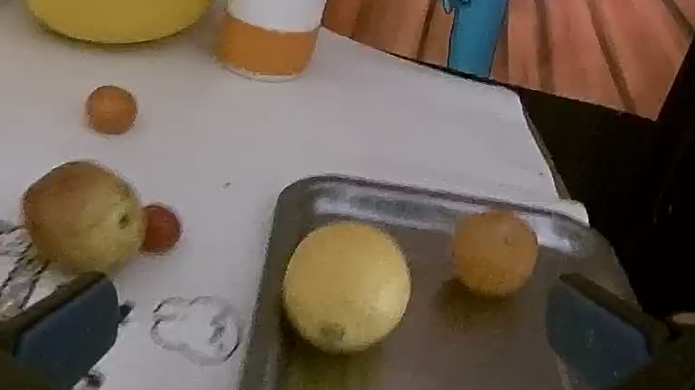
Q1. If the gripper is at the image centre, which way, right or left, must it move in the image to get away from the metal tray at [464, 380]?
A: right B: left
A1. B: left

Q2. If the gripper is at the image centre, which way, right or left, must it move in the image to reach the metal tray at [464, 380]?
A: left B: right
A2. B: right

